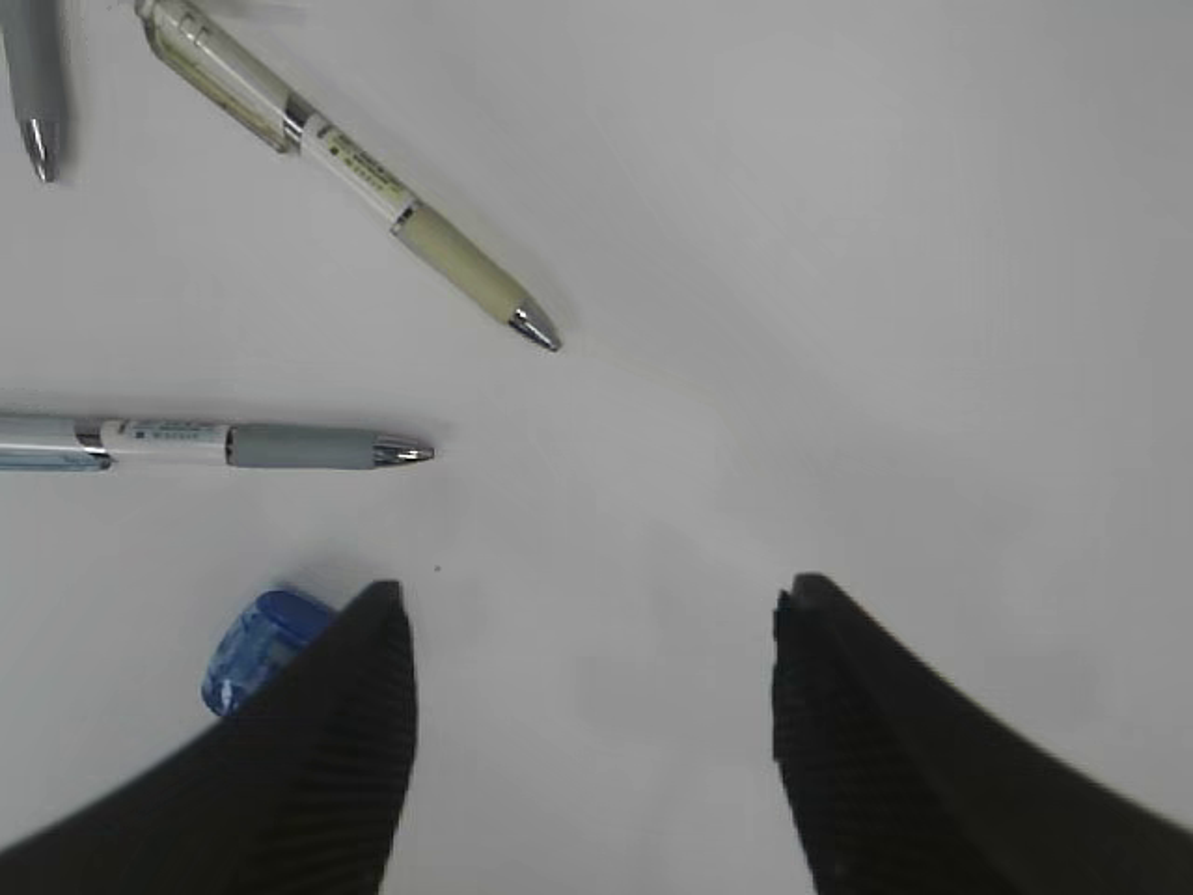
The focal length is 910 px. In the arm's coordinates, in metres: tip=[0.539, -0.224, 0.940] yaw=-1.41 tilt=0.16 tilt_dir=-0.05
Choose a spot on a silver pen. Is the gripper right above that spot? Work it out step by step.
Silver pen: pixel (34, 442)
Where the gripper would land: (565, 366)
Error right in the picture: about -0.144 m
Error up in the picture: about -0.017 m
Picture right, in the arm's axes = (cos(yaw), sin(yaw)) = (cos(-1.41), sin(-1.41)) = (0.160, -0.987)
Picture up, in the arm's axes = (-sin(yaw), cos(yaw)) = (0.987, 0.160)
Move = error right * picture right + error up * picture up = -0.144 * (0.160, -0.987) + (-0.017) * (0.987, 0.160) = (-0.040, 0.139) m
Goal = tip + move = (0.539, -0.224) + (-0.040, 0.139) = (0.499, -0.085) m
Length of the move = sqrt((-0.040)^2 + 0.139^2) = 0.145 m
Lined up (within 0.02 m)? 0.145 >= 0.02, so no
